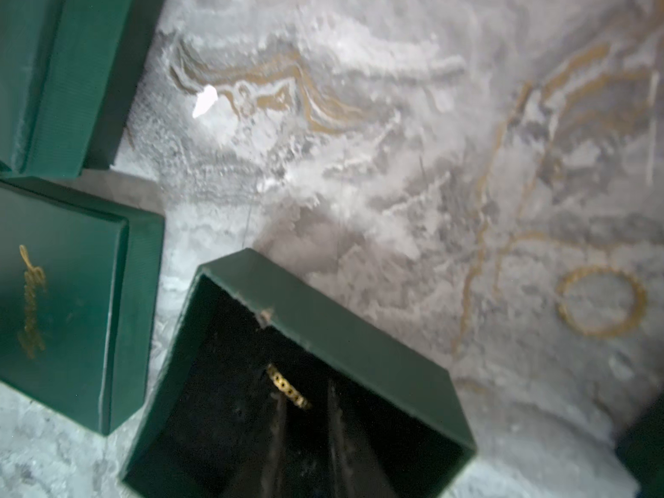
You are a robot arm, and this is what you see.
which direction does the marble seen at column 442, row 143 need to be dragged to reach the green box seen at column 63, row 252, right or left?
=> Left
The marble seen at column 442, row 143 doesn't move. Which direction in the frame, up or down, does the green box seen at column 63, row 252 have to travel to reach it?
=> Up
